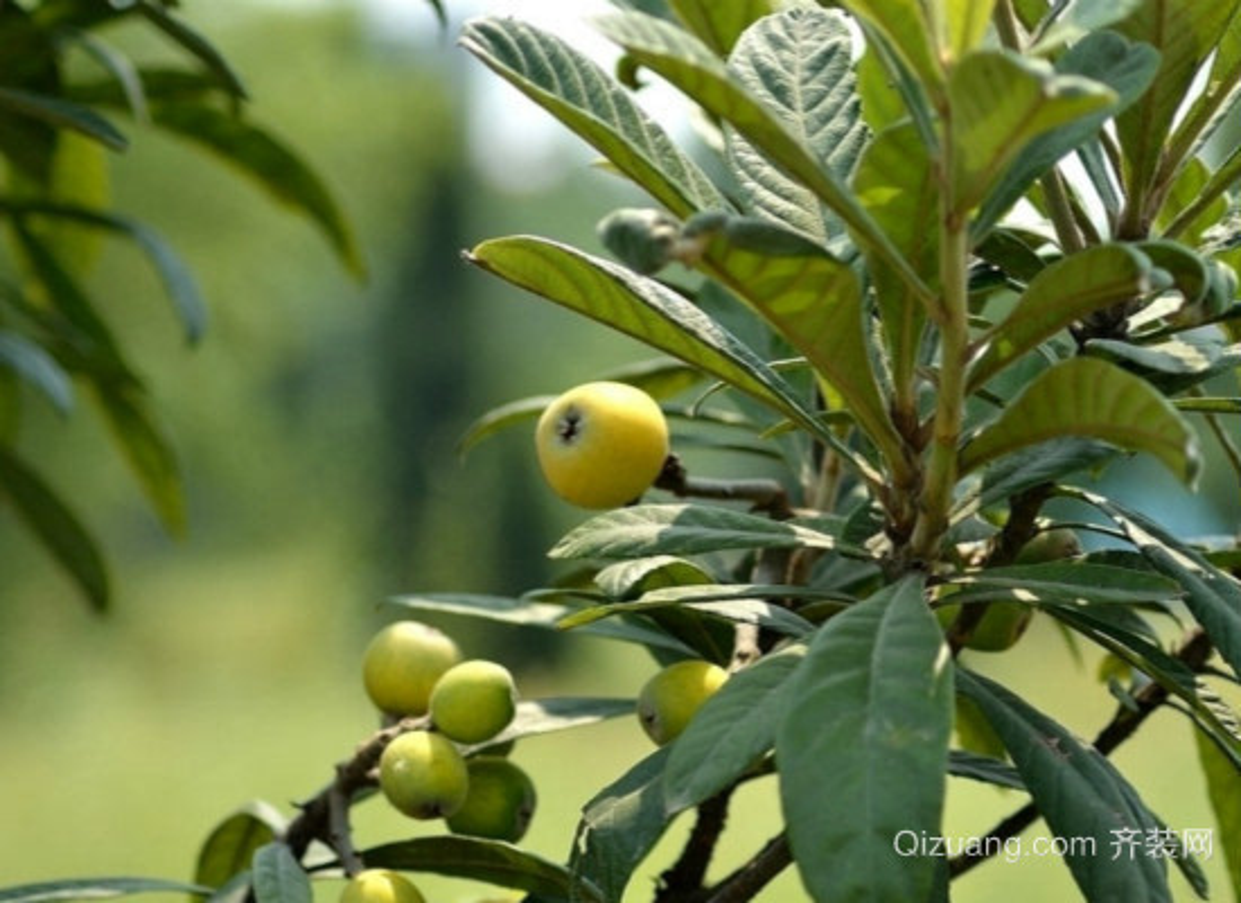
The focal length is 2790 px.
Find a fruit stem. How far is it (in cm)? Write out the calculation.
Pixel: (725, 488)
Edges: (659, 475), (790, 506)
Size in pixels = sqrt((790 - 659)**2 + (506 - 475)**2) = 135 px
True size ~ 3.9 cm
Depth = focal length * true size / size in pixels = 2790 * 3.9 / 135 = 80.6 cm
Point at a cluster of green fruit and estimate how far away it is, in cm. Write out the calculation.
Pixel: (447, 734)
Edges: (395, 624), (497, 838)
Size in pixels = sqrt((497 - 395)**2 + (838 - 624)**2) = 237 px
True size ~ 6.5 cm
Depth = focal length * true size / size in pixels = 2790 * 6.5 / 237 = 76.5 cm
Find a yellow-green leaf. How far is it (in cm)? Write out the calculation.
Pixel: (1090, 416)
Edges: (984, 427), (1192, 430)
Size in pixels = sqrt((1192 - 984)**2 + (430 - 427)**2) = 208 px
True size ~ 4.7 cm
Depth = focal length * true size / size in pixels = 2790 * 4.7 / 208 = 63.0 cm
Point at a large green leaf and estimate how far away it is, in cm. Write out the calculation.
Pixel: (637, 314)
Edges: (483, 242), (826, 432)
Size in pixels = sqrt((826 - 483)**2 + (432 - 242)**2) = 392 px
True size ~ 9.7 cm
Depth = focal length * true size / size in pixels = 2790 * 9.7 / 392 = 69.0 cm
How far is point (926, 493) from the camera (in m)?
0.694
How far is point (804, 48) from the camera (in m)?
0.720
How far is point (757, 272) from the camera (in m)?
0.651
